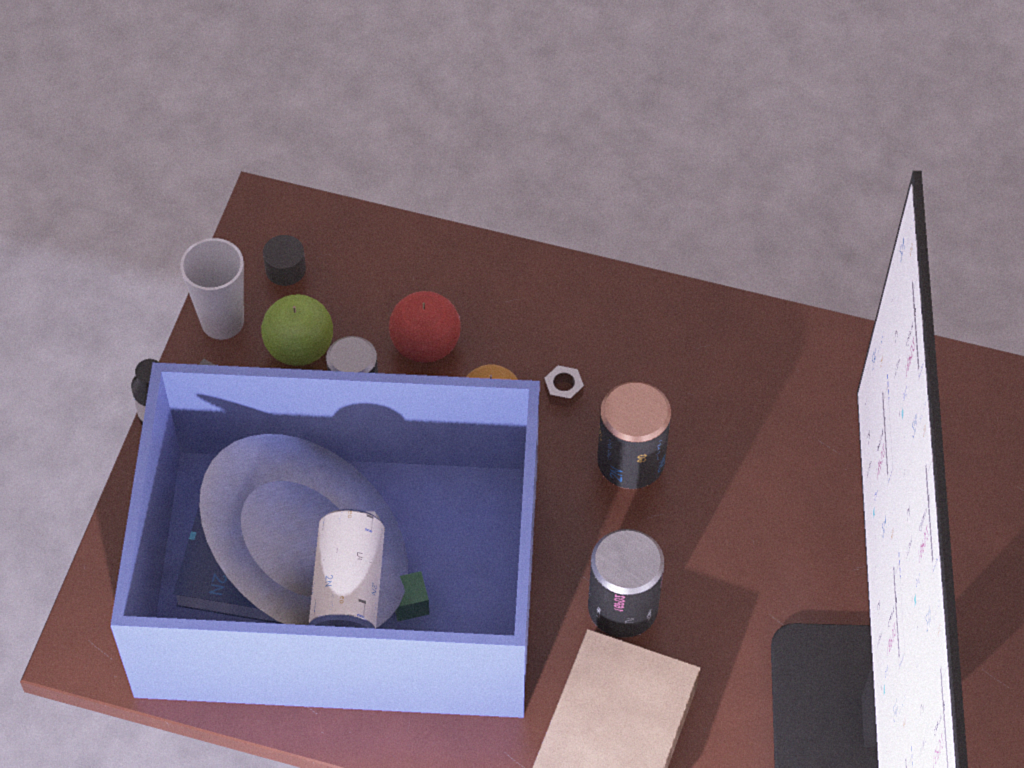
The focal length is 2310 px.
Which of the can located at column 347, row 570 or the cylinder located at column 284, row 260 is the shorter distance from the camera?
Answer: the can
Do you think the spot at pixel column 1007, row 180 or the plate located at column 282, row 518 is closer to the camera?
Answer: the plate located at column 282, row 518
As seen in the photo, which lies farther from the camera: the spot at pixel column 161, row 640 or the spot at pixel column 250, row 273?
Answer: the spot at pixel column 250, row 273
camera to the spot at pixel column 486, row 116 longer than camera to the spot at pixel column 550, row 361? (Y/N)
Answer: Y
The spot at pixel column 641, row 713 is how far from the can located at column 347, row 570? I need it in feet.
Answer: 1.1 ft
the depth at the spot at pixel column 158, row 597? I need it in feet.
Answer: 8.0 ft
Distance of the spot at pixel column 641, row 713 from camera < 5 ft? (Y/N)
Answer: N
